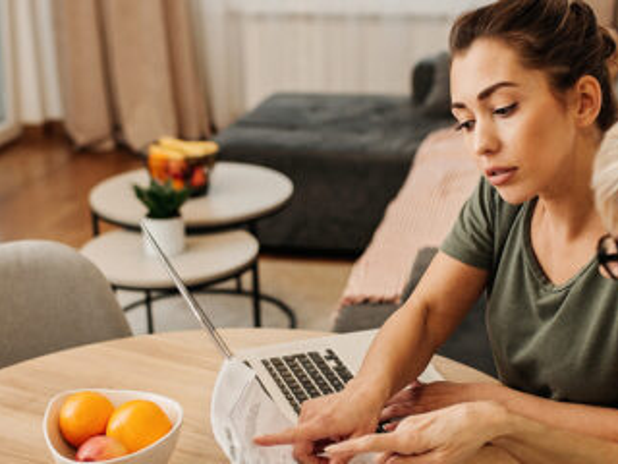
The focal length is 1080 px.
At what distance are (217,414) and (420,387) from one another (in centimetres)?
35

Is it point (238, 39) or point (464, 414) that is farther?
point (238, 39)

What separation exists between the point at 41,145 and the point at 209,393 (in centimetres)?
410

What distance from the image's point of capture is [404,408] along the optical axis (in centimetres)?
145

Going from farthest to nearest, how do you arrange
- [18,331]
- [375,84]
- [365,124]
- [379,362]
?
1. [375,84]
2. [365,124]
3. [18,331]
4. [379,362]

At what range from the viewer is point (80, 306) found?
6.08 ft

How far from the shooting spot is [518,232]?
1.48 m

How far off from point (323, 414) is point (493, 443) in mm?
209

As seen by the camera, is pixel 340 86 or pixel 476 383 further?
pixel 340 86

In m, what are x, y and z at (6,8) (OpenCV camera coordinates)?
(-1.48, -1.09, 5.31)

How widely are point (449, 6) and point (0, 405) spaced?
13.0 ft

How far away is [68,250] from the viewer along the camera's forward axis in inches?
73.5

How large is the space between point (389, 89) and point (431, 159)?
1738 mm

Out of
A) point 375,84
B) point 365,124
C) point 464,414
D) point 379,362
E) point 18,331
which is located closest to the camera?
point 464,414

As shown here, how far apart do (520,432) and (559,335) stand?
0.21m

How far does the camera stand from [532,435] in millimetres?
1245

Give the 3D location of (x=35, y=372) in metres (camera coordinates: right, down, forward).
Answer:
(-0.40, 0.21, 1.60)

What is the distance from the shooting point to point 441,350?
7.32 feet

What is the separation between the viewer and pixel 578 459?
49.9 inches

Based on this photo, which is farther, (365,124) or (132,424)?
(365,124)

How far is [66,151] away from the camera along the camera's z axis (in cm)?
531

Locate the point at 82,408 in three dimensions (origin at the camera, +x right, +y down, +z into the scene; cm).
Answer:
(-26, 21, 126)

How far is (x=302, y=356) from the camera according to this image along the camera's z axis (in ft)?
5.16
